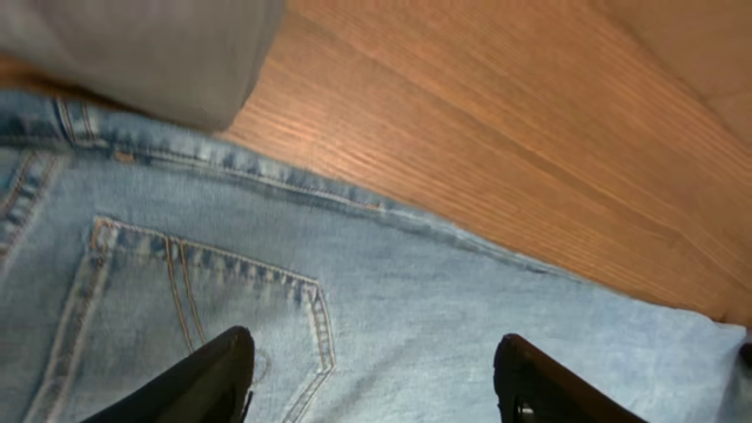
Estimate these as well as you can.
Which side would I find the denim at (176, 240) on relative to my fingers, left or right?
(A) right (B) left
B
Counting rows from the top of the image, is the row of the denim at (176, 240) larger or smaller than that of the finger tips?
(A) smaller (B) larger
A
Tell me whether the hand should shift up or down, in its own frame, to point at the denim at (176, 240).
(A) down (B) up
A
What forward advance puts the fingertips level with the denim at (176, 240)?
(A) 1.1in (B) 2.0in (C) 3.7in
C
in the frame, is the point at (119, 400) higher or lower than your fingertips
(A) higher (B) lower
B
